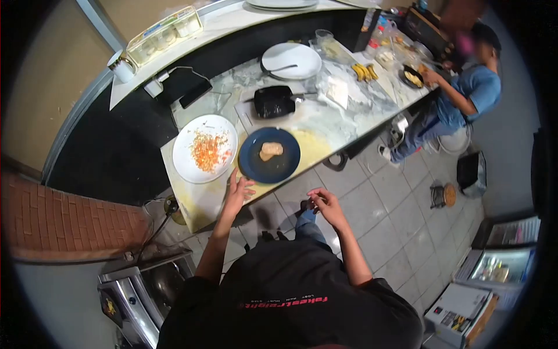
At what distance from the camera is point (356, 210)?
1.396 m

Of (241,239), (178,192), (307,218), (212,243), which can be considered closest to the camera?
(212,243)

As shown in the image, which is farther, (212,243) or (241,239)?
(241,239)

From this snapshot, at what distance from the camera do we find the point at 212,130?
2.164 ft

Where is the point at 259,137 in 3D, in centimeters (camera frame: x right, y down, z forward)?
(-4.6, -12.7, 60.8)

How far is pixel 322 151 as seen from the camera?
0.622 metres

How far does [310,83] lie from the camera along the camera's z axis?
69.3cm

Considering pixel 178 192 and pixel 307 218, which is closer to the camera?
pixel 178 192

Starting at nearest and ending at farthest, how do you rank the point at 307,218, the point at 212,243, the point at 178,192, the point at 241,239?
the point at 212,243
the point at 178,192
the point at 307,218
the point at 241,239

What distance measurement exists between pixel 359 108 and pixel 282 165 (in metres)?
0.423

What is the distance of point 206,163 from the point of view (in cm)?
61.1

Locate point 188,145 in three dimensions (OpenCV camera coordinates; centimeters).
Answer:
(-33.6, -11.2, 64.6)

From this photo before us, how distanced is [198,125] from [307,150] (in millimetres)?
440

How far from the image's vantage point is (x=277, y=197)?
149.4 centimetres

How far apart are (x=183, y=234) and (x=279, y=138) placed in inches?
50.81

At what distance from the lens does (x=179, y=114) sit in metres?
0.702

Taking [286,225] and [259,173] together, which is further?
[286,225]

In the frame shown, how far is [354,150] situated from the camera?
1535 millimetres

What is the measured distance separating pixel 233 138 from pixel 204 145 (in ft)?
0.357

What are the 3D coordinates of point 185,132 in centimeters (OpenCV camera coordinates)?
(-35.9, -16.8, 65.2)

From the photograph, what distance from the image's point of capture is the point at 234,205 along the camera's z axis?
0.465 metres

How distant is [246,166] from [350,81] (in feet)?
2.024

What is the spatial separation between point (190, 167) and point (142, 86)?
36.1 cm
